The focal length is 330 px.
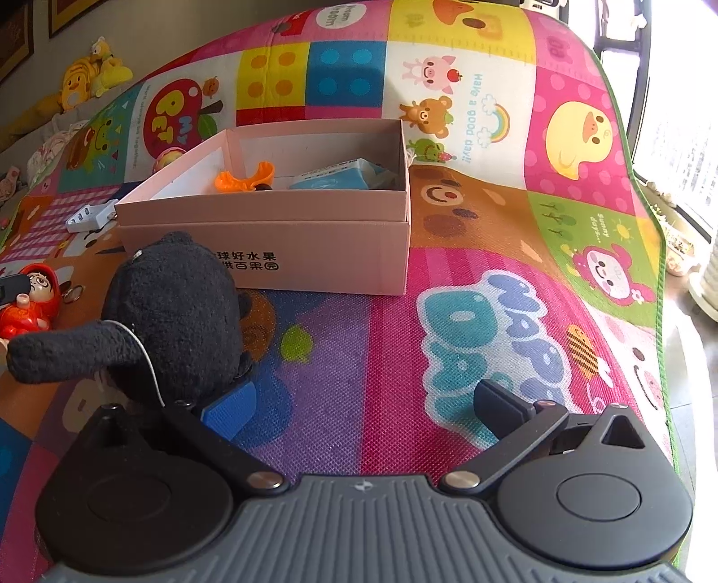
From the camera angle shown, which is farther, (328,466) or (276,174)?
(276,174)

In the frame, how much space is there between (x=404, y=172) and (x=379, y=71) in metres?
0.27

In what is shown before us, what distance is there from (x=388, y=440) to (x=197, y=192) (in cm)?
27.8

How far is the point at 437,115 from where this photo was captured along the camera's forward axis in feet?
1.22

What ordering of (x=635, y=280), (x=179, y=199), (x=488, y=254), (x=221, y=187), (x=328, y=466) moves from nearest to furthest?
(x=328, y=466), (x=179, y=199), (x=488, y=254), (x=221, y=187), (x=635, y=280)

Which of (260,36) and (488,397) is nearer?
(488,397)

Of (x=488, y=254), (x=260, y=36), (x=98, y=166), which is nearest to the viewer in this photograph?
(x=488, y=254)

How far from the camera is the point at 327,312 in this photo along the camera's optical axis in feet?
0.64

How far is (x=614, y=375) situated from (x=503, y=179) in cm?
30.6

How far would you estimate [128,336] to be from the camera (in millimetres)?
94

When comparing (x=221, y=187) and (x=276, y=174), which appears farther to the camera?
(x=276, y=174)

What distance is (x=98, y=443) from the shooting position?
5.9 cm

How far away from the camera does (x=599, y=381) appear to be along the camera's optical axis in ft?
0.54

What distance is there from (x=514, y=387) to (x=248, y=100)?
1.465ft

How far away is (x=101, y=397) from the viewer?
0.14 m

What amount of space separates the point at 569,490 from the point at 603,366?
18.3cm

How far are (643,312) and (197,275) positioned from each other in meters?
0.43

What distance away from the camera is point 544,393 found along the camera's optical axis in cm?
14.7

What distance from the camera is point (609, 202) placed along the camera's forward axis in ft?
1.23

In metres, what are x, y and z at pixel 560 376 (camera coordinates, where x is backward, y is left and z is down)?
(-0.157, -0.107, 0.040)

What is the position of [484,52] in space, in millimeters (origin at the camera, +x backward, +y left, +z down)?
(-320, -156, -322)

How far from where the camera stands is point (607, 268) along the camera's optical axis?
12.82 inches

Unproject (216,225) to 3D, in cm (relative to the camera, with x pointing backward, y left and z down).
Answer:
(-17.6, 8.5, -4.5)
